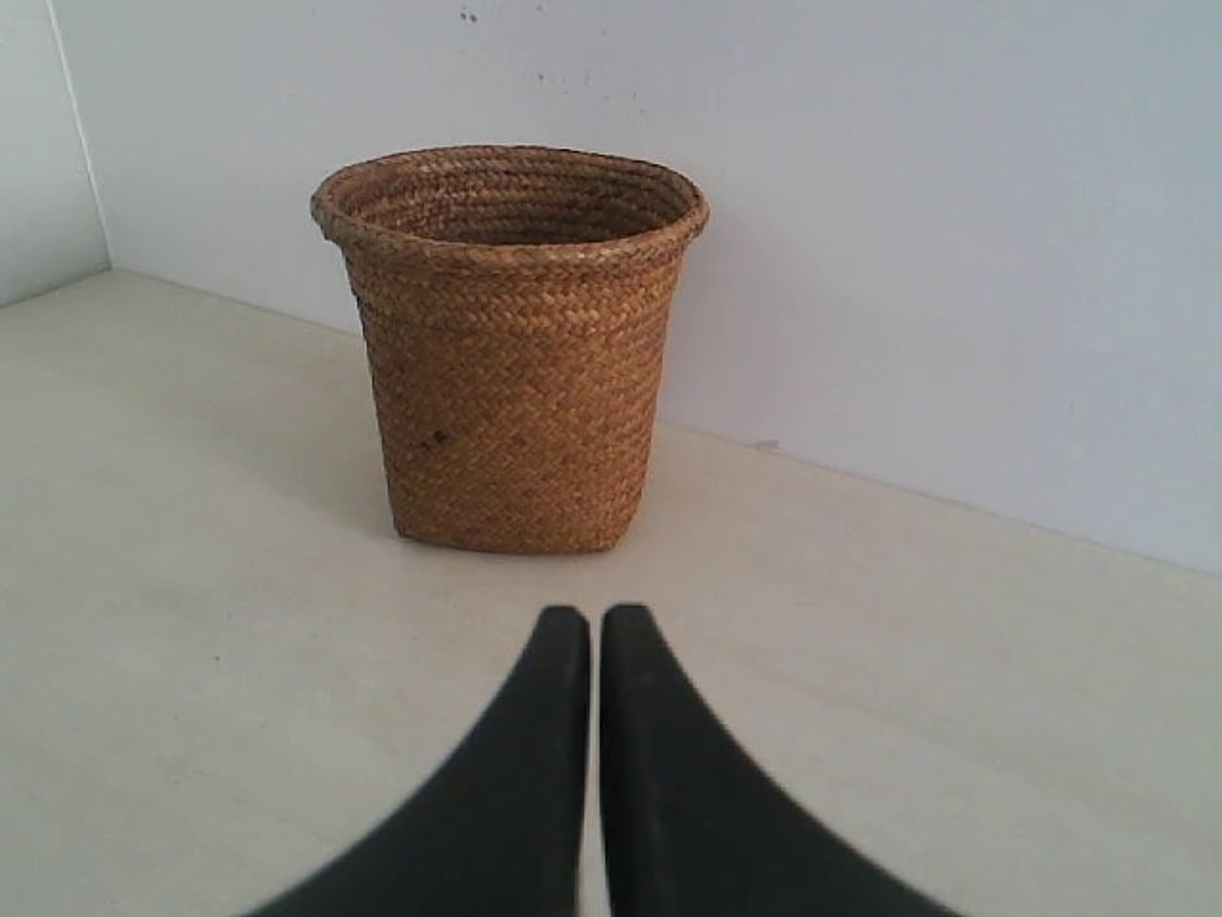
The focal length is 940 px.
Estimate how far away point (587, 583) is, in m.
0.64
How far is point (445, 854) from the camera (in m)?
0.07
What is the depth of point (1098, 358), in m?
0.63
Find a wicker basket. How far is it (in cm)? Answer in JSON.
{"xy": [516, 268], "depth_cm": 52.8}
